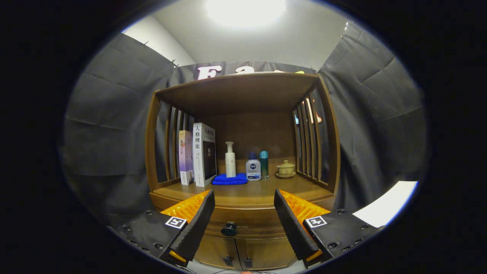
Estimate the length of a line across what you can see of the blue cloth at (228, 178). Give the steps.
Real size ≈ 11.3 cm
Edges: (213, 179), (246, 178)
Apparent size = √((246 - 213)² + (179 - 178)²) = 33 px
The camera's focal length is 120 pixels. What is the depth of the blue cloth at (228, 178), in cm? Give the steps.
Depth = focal length × real size / apparent size = 120 × 11.3 / 33 = 41.1 cm
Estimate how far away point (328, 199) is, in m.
0.205
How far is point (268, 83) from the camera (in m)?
0.371
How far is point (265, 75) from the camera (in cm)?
32.5
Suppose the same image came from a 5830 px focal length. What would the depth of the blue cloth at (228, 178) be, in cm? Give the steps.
Depth = focal length × real size / apparent size = 5830 × 11.3 / 33 = 1996.3 cm
